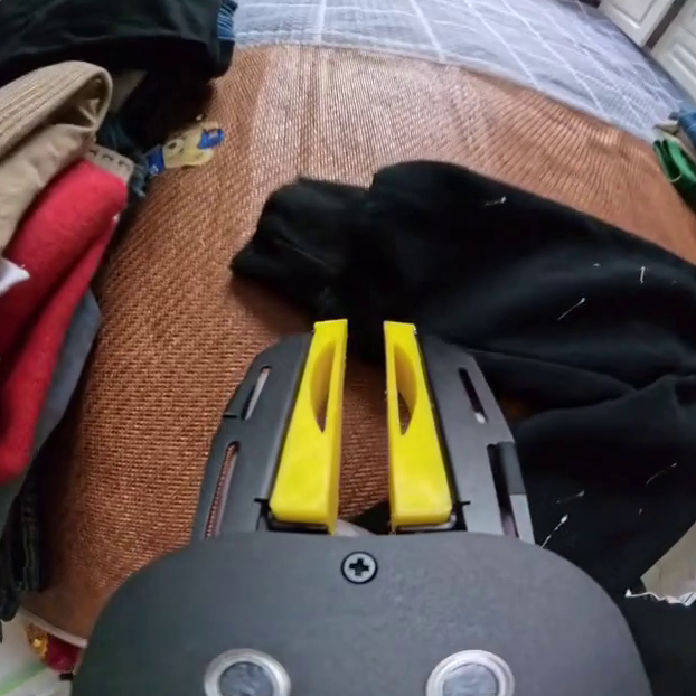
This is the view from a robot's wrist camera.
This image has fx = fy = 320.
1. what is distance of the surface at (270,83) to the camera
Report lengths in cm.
The surface at (270,83) appears at a camera distance of 33.7 cm.
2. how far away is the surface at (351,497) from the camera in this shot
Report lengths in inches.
Measured from the camera, the surface at (351,497) is 9.3 in away.
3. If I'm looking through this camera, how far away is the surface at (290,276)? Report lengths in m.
From the viewpoint of this photo, the surface at (290,276) is 0.255 m away.
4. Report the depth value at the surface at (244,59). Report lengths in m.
The surface at (244,59) sits 0.346 m from the camera.
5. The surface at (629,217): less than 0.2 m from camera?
No
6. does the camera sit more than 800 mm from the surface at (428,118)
No
